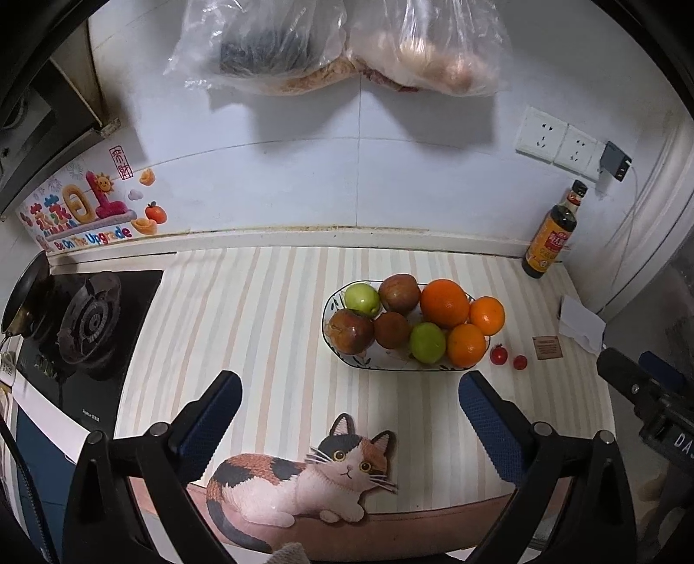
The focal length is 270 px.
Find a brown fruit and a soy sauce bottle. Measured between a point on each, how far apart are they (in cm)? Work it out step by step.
Brown fruit: at (391, 328), depth ≈ 36.9 cm
Soy sauce bottle: at (560, 222), depth ≈ 37.4 cm
Gap across the image ≈ 38.8 cm
Depth gap = 37.4 - 36.9 = 0.5 cm
Distance = √(gap across the image² + depth gap²) = √(38.8² + 0.5²) = 38.8 cm
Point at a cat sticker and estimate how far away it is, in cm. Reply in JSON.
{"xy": [271, 490], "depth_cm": 28.2}
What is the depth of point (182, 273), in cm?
49.3
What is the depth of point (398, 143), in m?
0.35
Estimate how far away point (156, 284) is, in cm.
47.5
